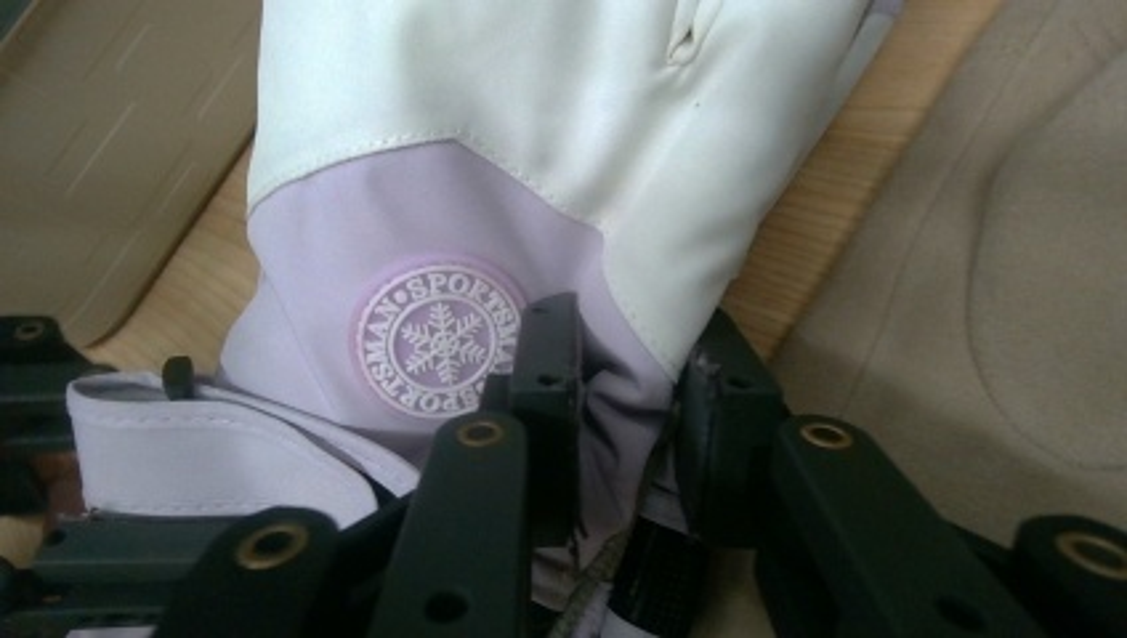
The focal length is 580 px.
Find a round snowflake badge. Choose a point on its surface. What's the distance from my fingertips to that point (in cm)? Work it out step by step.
Where the fingertips would meet: at (608, 352), depth ≈ 11.2 cm
Round snowflake badge: at (439, 317), depth ≈ 9.2 cm
Forward = object depth - fingertip depth = 9.2 - 11.2 = -2.0 cm
Right of the fingertips ≈ -2.8 cm
Down from the fingertips ≈ -0.7 cm
Distance = √(forward² + right² + down²) = √((-2.0)² + (-2.8)² + (-0.7)²) = 3.5 cm
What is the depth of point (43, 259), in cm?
19.2
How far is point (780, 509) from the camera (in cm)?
7.2
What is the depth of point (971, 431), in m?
0.099
